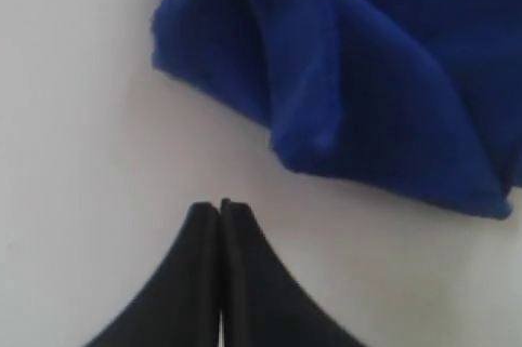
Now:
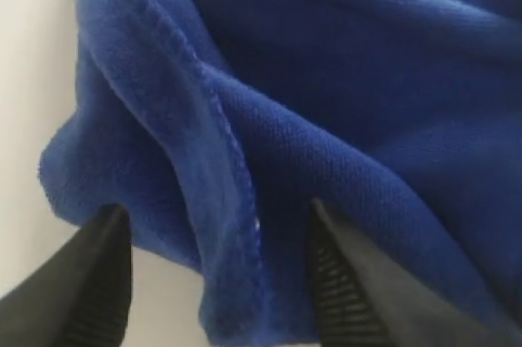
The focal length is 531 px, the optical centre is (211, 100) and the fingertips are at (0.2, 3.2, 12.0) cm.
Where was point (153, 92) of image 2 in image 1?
out of view
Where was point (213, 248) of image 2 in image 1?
[291, 90]
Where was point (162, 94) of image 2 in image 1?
out of view
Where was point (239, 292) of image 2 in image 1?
[315, 114]
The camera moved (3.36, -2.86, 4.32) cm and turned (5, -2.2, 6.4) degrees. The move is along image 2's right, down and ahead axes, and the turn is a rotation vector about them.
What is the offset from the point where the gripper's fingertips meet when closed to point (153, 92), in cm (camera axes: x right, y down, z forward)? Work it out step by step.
Same point in image 1: out of view, so can't triangulate
Depth by eye ≈ 13.6 cm
Right of the camera = (x − centre x) × depth / focal length = (153 − 211) × 13.6 / 531 = -1.5 cm
Down from the camera = (y − centre y) × depth / focal length = (92 − 100) × 13.6 / 531 = -0.2 cm
From the fingertips = (right, down, depth) − fingertips = (-1.5, -0.2, 13.6) − (0.2, 3.2, 12.0) = (-1.7, -3.4, 1.6) cm
Would the fingertips close on that exact spot? no
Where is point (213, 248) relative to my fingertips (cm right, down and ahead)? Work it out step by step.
Same point in image 1: (291, 90)
Lens distortion: small
With the camera's turn undone = (291, 90) rotated by (-5, 2.2, -6.4) degrees = (313, 126)
Disparity in y = 126 − 248 = -122 px
Pixels from centre = 126 − 100 = 26 px
Depth = (focal length × move down − pixels from centre × move ahead) / disparity = (531 × (-2.86) − 26 × 4.32) / (-122) = (-1518.66 − 112.32) / (-122) = -1630.98 / (-122) = 13.4 cm
Right of the camera = (x − centre x) × depth / focal length = (213 − 211) × 13.4 / 531 = 0.1 cm
Down from the camera = (y − centre y) × depth / focal length = (248 − 100) × 13.4 / 531 = 3.7 cm
From the fingertips = (right, down, depth) − fingertips = (0.1, 3.7, 13.4) − (0.2, 3.2, 12.0) = (-0.1, 0.5, 1.4) cm
Would the fingertips close on that exact spot? maybe
